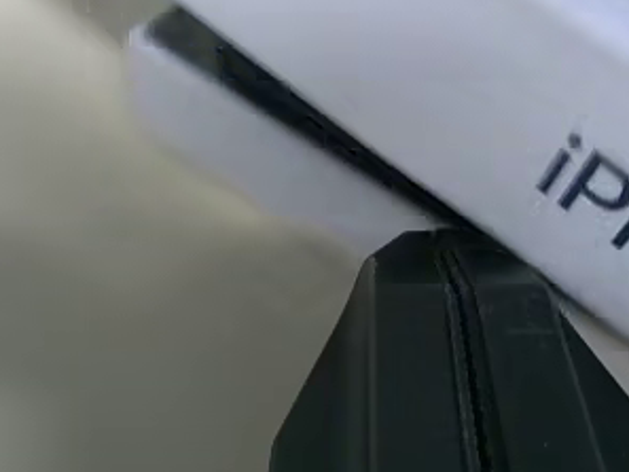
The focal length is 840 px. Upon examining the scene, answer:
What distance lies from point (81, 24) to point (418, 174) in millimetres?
81

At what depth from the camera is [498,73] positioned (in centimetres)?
7.1

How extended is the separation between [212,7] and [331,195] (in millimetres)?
27

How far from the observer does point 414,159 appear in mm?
82

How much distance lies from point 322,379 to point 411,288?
0.48 inches

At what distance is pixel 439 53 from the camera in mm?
73

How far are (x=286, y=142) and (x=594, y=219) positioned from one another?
4.0 cm

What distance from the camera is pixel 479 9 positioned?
0.226ft

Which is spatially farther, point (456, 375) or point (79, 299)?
point (79, 299)

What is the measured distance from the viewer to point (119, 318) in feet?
0.366

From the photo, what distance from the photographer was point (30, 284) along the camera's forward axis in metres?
0.113

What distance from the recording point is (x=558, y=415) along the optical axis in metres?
0.063

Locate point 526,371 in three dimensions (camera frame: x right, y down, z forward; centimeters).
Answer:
(1.7, 1.1, 6.6)

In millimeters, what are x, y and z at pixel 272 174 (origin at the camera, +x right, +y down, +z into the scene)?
(-5, -8, 106)

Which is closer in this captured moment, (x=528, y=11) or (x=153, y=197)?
(x=528, y=11)

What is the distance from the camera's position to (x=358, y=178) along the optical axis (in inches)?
3.74

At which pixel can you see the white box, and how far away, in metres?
[236, 123], 0.103 metres
